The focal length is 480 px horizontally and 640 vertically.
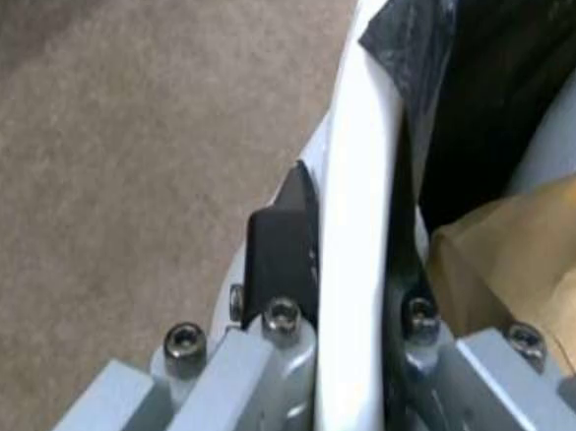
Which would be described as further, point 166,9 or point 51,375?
point 166,9

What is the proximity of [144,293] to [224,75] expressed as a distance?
0.19 meters

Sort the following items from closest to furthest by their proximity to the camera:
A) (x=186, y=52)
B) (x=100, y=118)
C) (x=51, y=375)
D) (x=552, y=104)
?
(x=552, y=104) → (x=51, y=375) → (x=100, y=118) → (x=186, y=52)

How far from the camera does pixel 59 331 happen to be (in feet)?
1.24

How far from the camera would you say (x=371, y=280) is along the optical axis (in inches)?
3.45

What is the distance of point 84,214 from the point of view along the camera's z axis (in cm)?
41.4

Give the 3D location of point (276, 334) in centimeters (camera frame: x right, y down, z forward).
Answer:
(-0.2, 1.6, 8.8)

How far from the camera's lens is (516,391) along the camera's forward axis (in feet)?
0.24

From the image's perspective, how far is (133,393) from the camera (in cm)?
7.5

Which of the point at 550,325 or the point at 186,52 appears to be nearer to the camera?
the point at 550,325

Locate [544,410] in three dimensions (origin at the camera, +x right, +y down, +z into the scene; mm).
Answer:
(37, 21, 71)

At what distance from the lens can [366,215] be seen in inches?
3.60

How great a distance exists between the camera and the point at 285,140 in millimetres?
486

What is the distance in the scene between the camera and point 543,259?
0.13 meters

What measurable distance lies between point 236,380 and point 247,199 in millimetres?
382

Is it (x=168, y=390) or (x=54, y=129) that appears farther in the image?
(x=54, y=129)

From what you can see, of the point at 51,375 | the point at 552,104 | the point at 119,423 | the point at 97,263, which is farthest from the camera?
the point at 97,263

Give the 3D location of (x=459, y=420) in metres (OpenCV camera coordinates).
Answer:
(0.028, 0.026, 0.081)

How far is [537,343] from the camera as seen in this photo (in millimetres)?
93

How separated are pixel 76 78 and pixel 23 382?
0.715 feet

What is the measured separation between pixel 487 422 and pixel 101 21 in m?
0.50
